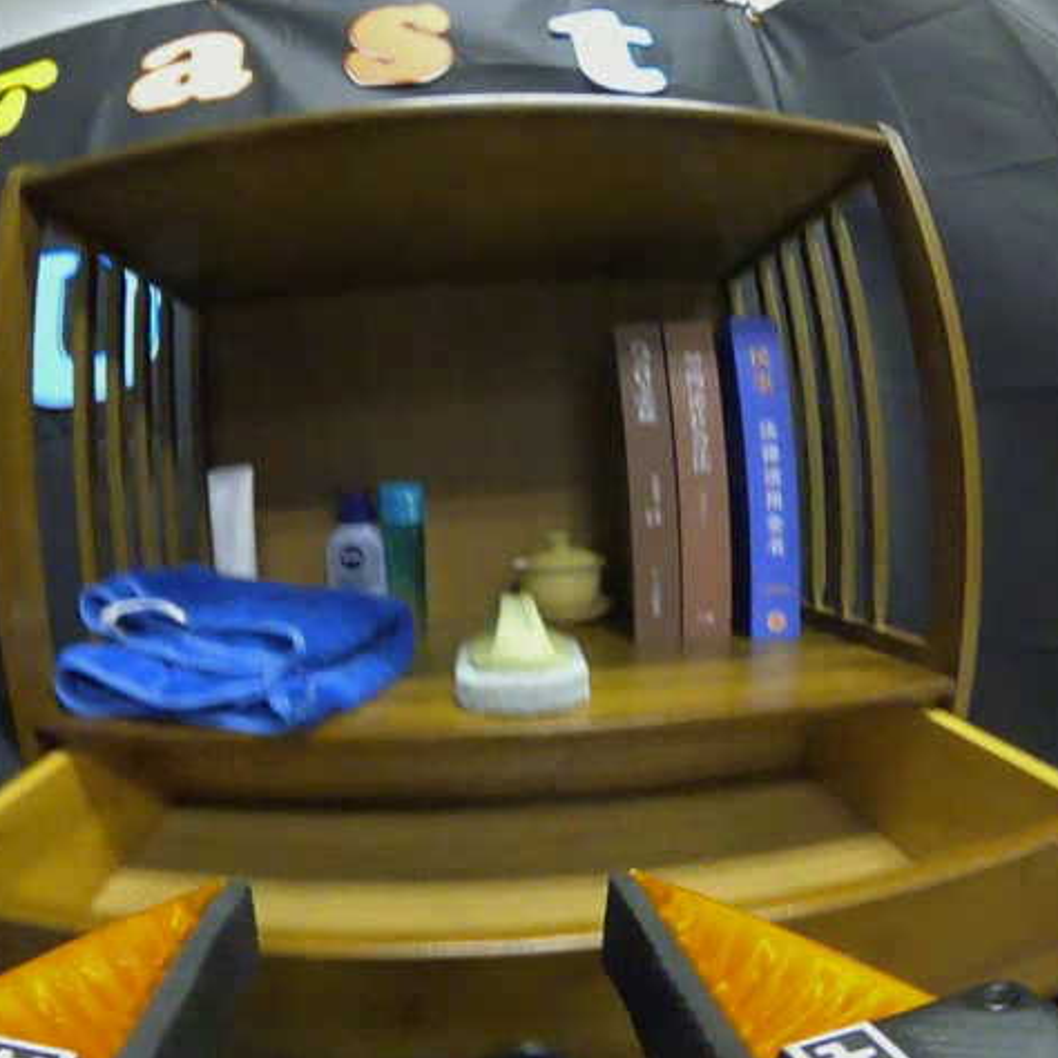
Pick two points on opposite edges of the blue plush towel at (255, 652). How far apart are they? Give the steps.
Real span ≈ 19.0 cm
Edge pixels: (97, 636), (405, 669)
Apparent span = √((405 - 97)² + (669 - 636)²) = 310 px
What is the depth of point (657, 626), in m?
0.520
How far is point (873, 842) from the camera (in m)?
0.370
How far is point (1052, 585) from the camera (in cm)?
66.3
